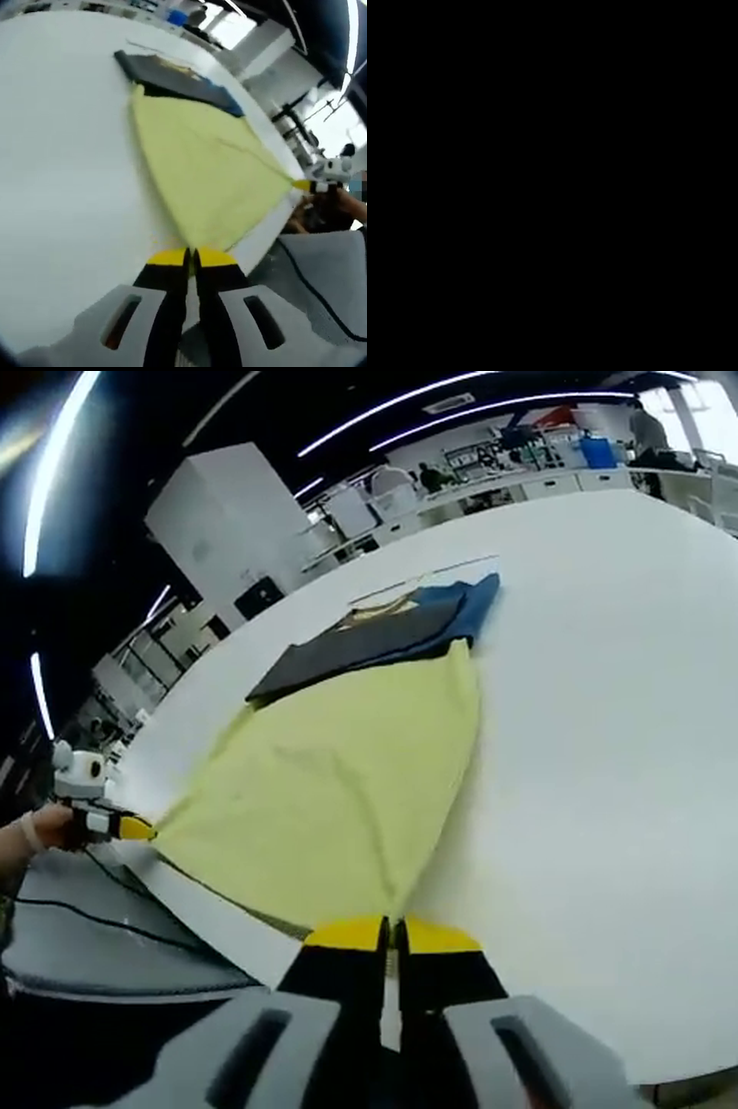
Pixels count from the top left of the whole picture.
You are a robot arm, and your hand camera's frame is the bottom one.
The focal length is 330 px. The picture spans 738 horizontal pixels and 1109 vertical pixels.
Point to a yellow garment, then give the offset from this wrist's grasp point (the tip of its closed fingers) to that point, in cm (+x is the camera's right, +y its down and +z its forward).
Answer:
(340, 779), offset (-3.8, -3.8, 9.5)

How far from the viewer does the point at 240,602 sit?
2.625 metres

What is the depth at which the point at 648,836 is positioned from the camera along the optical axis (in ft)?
0.315

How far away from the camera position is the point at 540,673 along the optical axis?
0.654 ft

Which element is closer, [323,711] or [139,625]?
[323,711]

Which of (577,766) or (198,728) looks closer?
(577,766)

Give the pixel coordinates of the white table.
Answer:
[646, 711]

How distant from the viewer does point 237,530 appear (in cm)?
226.3

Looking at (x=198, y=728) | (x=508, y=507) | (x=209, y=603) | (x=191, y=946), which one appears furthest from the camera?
(x=209, y=603)

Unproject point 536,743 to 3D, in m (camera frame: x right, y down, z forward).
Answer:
(0.093, 0.001, 0.163)

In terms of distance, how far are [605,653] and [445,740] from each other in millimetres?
135

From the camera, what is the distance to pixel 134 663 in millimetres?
4801

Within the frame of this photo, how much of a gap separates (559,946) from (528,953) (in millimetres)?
13

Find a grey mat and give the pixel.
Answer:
[91, 948]

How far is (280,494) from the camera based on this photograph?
2.553 metres

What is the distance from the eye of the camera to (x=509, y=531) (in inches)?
19.88

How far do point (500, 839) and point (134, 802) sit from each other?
0.701 metres

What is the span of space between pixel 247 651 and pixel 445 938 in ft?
2.936

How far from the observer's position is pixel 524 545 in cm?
40.5

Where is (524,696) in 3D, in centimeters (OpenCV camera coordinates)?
(10.1, -3.0, 19.3)
